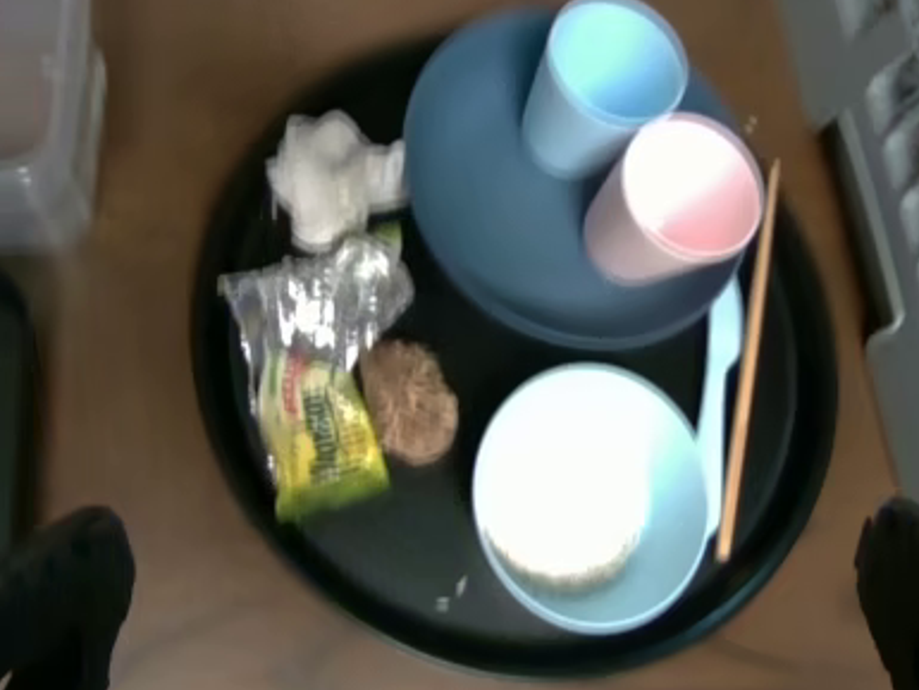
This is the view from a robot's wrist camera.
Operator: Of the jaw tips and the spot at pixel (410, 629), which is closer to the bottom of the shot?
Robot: The spot at pixel (410, 629).
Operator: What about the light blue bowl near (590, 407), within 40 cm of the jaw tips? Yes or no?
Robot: Yes.
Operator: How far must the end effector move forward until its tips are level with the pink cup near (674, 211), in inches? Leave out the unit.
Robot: 12.1
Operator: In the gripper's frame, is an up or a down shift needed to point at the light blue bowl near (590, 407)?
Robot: down
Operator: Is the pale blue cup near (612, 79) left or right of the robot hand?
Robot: right
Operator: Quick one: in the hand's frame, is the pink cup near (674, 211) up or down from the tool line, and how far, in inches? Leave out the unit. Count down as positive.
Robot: 3.1
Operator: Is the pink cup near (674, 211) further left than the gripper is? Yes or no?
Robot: No.
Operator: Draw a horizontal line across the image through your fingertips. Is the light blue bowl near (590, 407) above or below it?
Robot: Above.
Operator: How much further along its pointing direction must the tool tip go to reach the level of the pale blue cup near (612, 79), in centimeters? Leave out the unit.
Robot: 36.8
